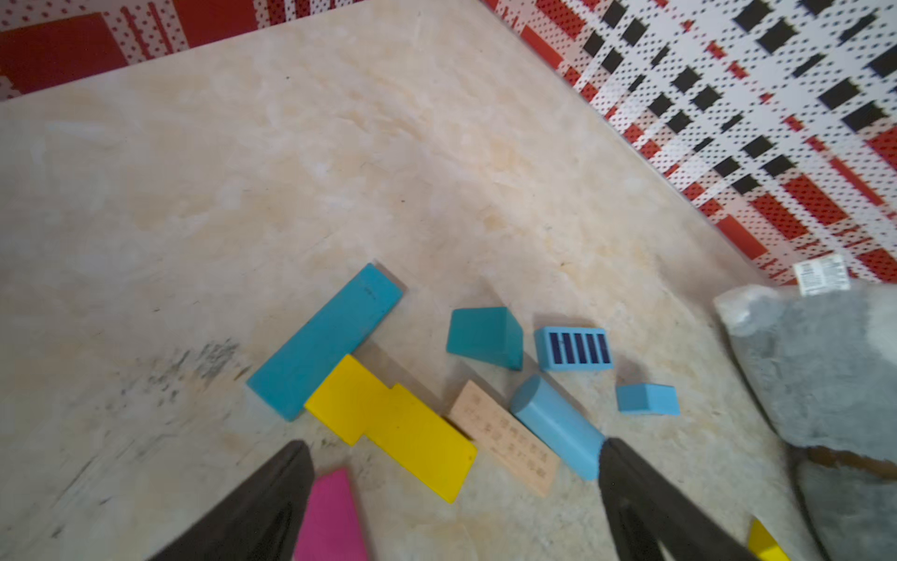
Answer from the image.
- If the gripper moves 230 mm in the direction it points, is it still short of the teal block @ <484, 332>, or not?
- no
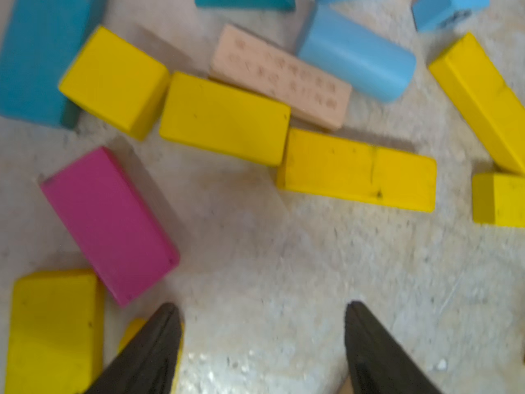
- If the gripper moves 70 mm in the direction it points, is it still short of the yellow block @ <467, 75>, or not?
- yes
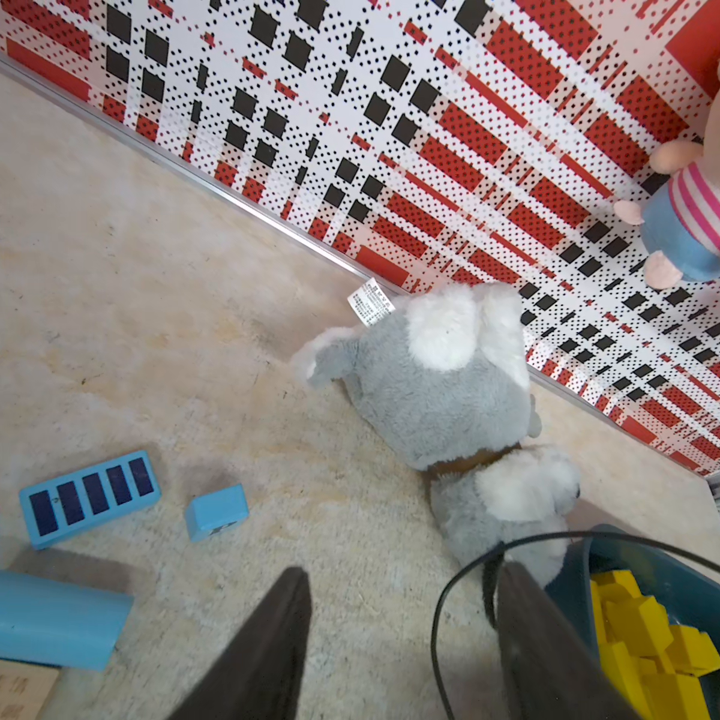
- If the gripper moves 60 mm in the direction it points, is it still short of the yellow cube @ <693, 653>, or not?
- yes
